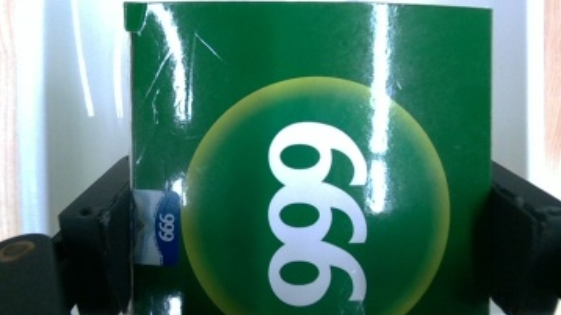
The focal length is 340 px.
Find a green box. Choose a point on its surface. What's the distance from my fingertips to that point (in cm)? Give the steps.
Where the fingertips would meet: at (299, 166), depth: about 11.2 cm
Green box: at (311, 104), depth: about 7.2 cm
Forward = object depth - fingertip depth = 7.2 - 11.2 = -4.0 cm
Right of the fingertips: about -0.1 cm
Down from the fingertips: about -1.6 cm
Straight-line distance = sqrt(forward^2 + right^2 + down^2) = sqrt((-4.0)^2 + (-0.1)^2 + (-1.6)^2) = 4.3 cm
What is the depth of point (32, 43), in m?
0.21
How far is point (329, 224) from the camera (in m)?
0.07
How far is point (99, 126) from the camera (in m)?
0.22
